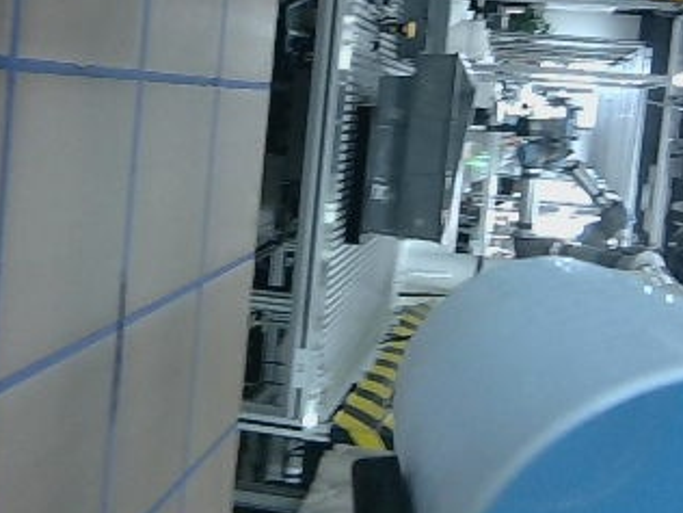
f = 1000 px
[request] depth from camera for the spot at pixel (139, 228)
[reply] The depth is 1.03 m.
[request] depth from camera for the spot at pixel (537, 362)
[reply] The depth is 0.14 m.
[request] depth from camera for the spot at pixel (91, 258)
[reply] The depth is 0.92 m.
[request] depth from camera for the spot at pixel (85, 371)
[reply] The depth is 0.94 m.
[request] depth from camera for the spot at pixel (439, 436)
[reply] The depth is 0.15 m.
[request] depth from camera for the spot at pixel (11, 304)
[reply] The depth is 0.78 m.
